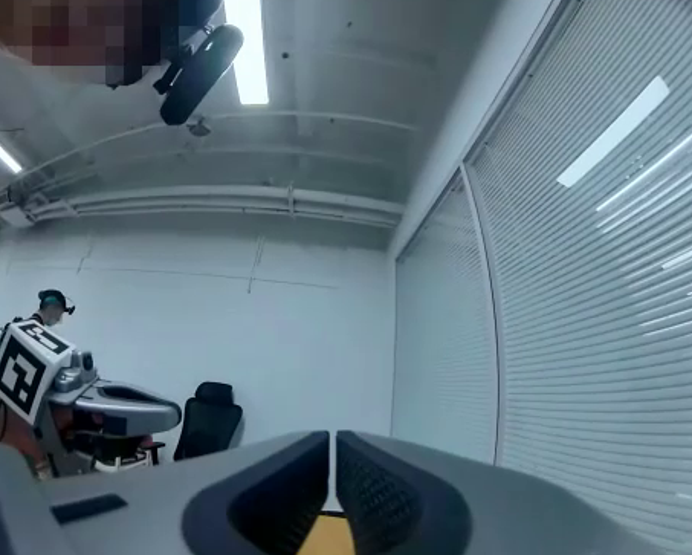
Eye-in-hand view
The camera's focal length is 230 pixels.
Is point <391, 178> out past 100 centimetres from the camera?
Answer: Yes.
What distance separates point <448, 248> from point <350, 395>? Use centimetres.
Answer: approx 140.0 centimetres
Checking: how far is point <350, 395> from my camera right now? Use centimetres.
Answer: That's 180.8 centimetres.
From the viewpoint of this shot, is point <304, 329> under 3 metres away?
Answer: Yes.
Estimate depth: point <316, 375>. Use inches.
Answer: Roughly 73.3 inches from the viewpoint.
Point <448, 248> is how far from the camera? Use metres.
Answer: I'd estimate 1.267 metres.
